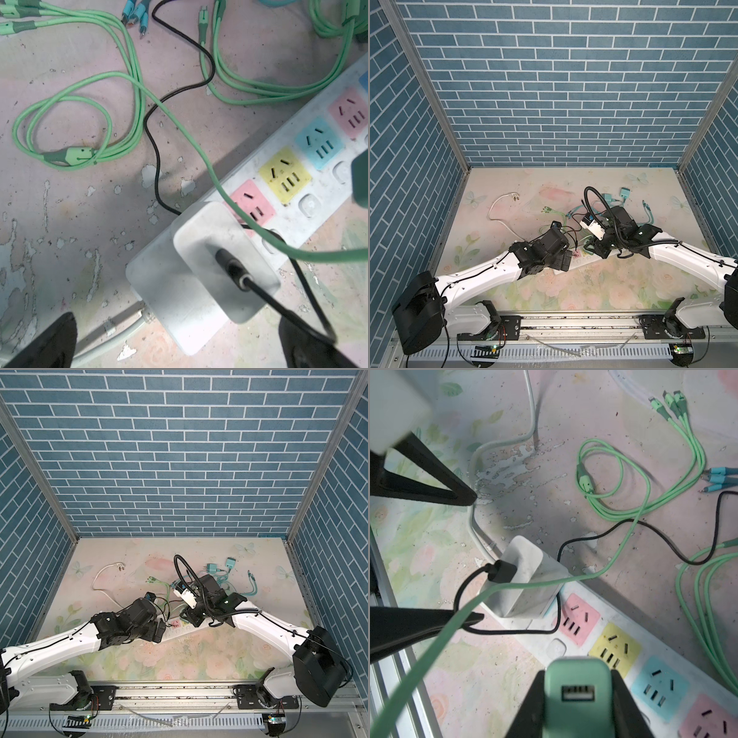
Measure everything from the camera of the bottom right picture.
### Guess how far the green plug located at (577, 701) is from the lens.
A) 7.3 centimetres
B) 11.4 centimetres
A)

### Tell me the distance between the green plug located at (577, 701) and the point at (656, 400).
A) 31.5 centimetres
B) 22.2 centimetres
A)

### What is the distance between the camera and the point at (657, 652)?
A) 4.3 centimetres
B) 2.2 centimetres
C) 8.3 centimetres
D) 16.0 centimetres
D)

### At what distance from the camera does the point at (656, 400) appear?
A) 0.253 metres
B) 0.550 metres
A)

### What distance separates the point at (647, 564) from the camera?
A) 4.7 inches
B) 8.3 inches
B)

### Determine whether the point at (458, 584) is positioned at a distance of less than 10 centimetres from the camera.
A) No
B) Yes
A)

